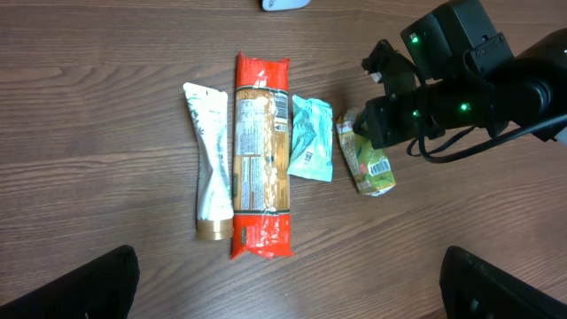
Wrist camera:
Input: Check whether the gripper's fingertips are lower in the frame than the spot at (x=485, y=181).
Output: Yes.
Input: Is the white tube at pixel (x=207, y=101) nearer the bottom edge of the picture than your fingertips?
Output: No.
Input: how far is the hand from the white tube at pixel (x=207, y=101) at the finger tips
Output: About 13 in.
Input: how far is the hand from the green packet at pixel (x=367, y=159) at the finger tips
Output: About 15 in.
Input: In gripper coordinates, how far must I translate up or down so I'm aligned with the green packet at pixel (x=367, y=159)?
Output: 5 in down.
